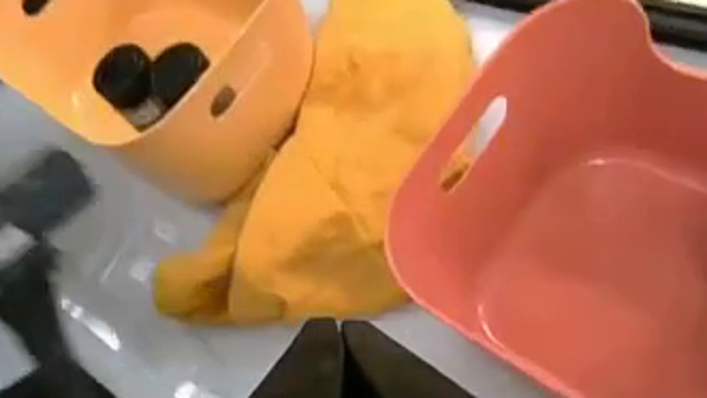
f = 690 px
camera range to the yellow tray at x=223, y=78 - 45 cm
the yellow cloth at x=344, y=163 z-depth - 46 cm
dist the yellow tray at x=223, y=78 to the yellow cloth at x=344, y=163 - 10 cm
camera-to-point at x=396, y=170 distance - 44 cm
the point at x=201, y=133 depth estimate - 46 cm
